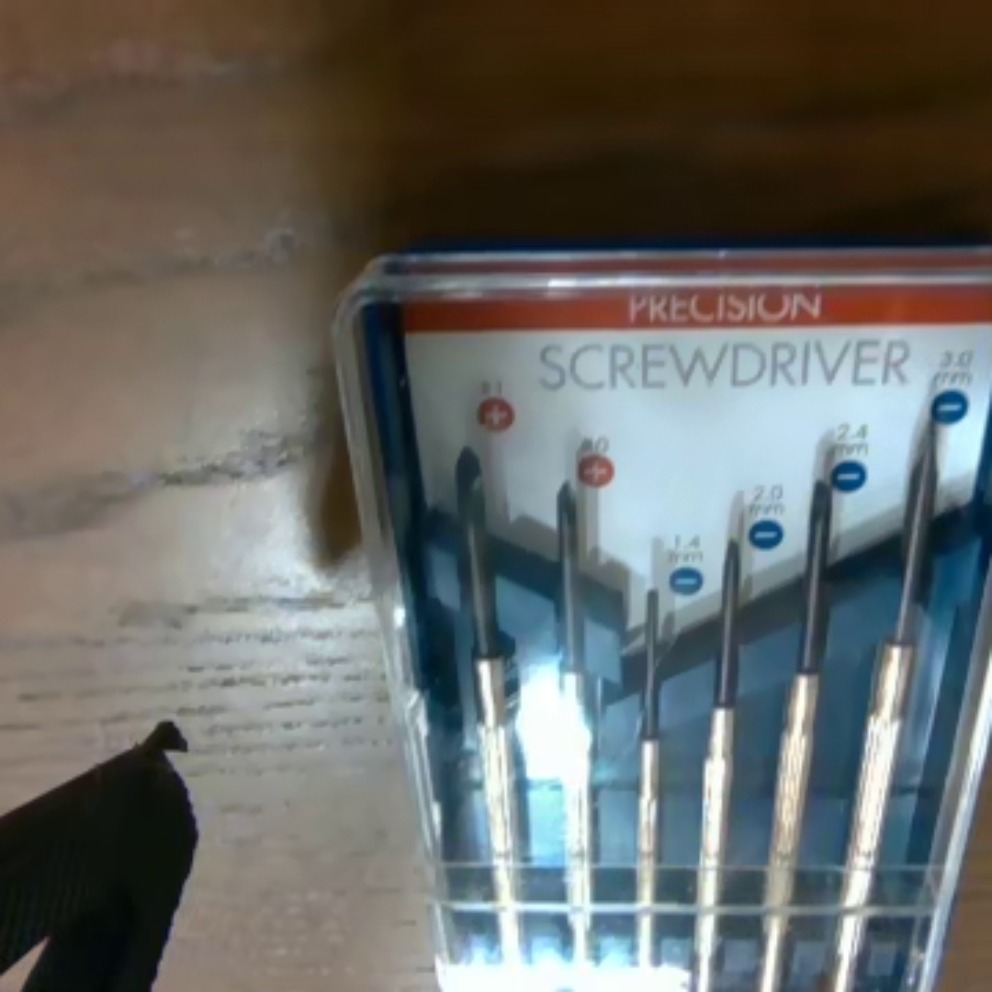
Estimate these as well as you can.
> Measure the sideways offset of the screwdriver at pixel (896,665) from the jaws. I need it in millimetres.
Around 36 millimetres to the right.
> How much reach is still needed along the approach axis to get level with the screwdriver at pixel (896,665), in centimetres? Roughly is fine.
The screwdriver at pixel (896,665): 2 centimetres.
